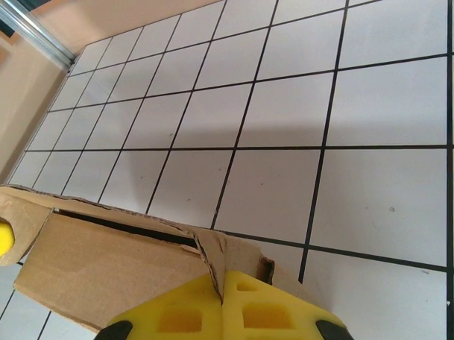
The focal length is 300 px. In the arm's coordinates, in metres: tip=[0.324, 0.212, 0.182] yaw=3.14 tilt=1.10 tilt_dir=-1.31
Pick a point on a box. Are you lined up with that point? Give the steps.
Box: pixel (111, 268)
Going straight down, the gripper lands at: (326, 335)
Gap right in the picture ≈ -0.070 m
Gap up in the picture ≈ 0.021 m
Picture right, in the arm's axes = (cos(yaw), sin(yaw)) = (cos(3.14), sin(3.14)) = (-1.000, 0.002)
Picture up, in the arm's axes = (-sin(yaw), cos(yaw)) = (-0.002, -1.000)
Move = gap right × picture right + gap up × picture up = -0.070 × (-1.000, 0.002) + 0.021 × (-0.002, -1.000) = (0.070, -0.021) m
Goal = tip + move = (0.324, 0.212) + (0.070, -0.021) = (0.394, 0.191) m
Distance to move = √(0.070² + (-0.021)²) = 0.073 m
Lined up (within 0.02 m)? 0.073 ≥ 0.02, so no
